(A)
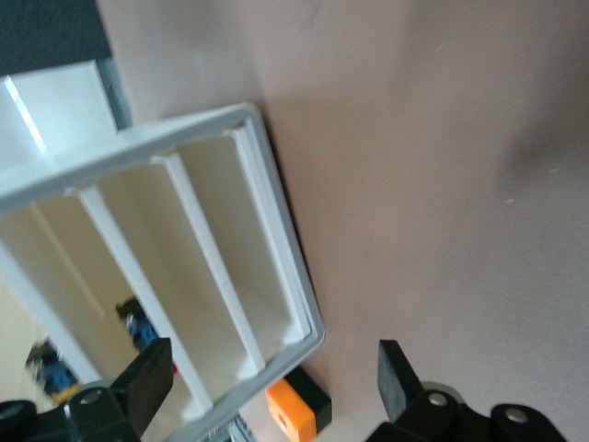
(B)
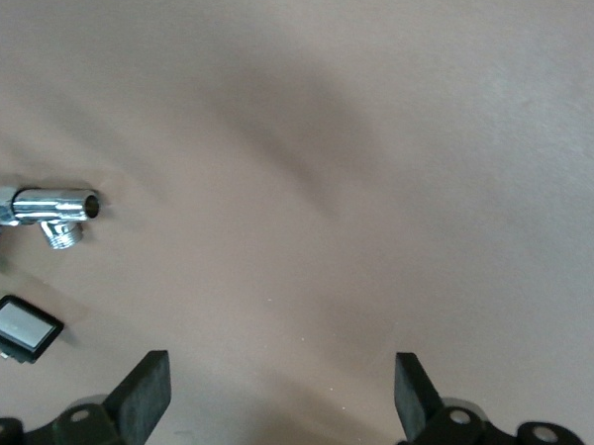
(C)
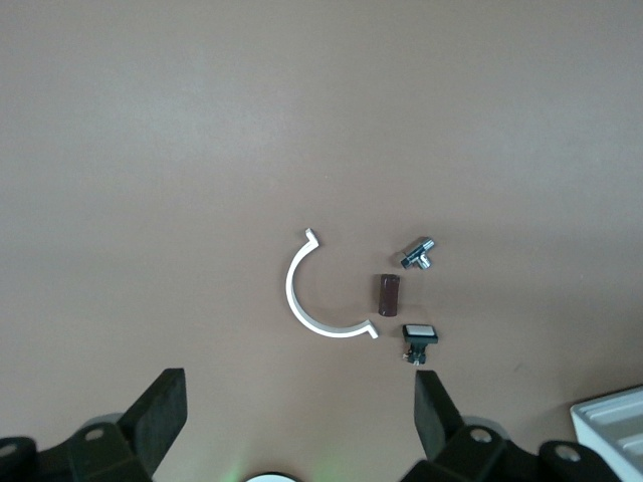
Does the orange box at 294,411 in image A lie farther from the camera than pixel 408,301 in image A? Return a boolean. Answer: true
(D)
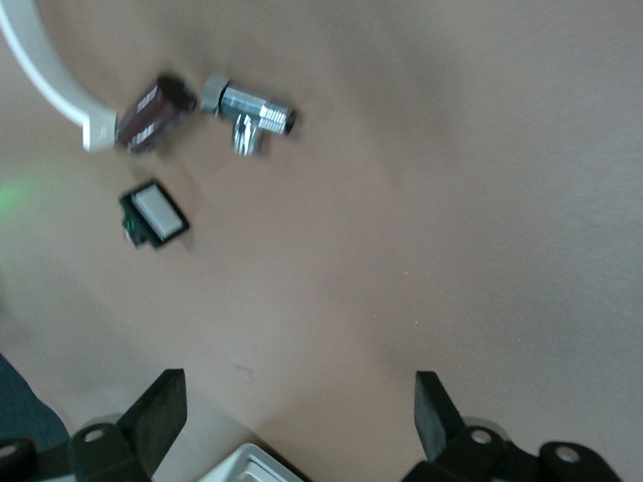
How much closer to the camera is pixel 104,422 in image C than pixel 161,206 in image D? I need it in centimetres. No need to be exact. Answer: 18
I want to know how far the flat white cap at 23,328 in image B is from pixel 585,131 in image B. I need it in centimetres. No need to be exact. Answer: 39
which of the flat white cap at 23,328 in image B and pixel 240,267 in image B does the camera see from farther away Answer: flat white cap at 23,328 in image B
